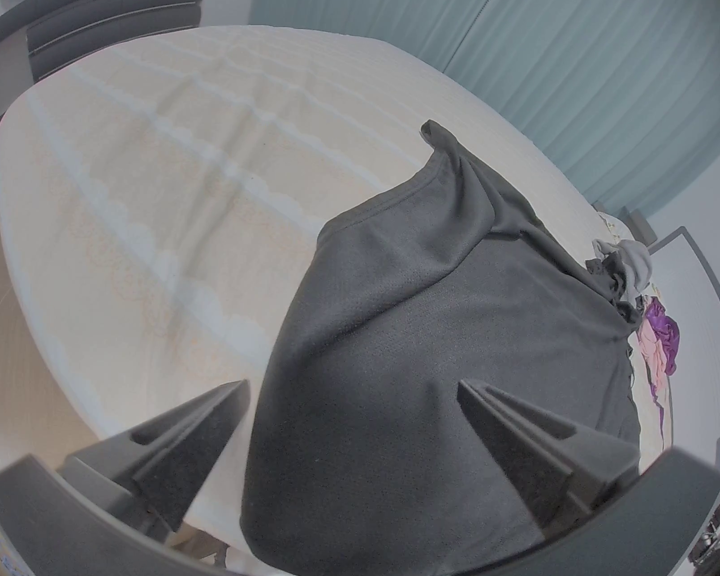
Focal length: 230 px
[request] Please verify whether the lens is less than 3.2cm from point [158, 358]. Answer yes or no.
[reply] no
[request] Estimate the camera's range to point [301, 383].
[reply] around 9cm
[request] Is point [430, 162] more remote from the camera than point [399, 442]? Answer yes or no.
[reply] yes
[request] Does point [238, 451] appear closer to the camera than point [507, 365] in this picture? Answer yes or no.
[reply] yes
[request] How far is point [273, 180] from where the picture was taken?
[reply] around 14cm
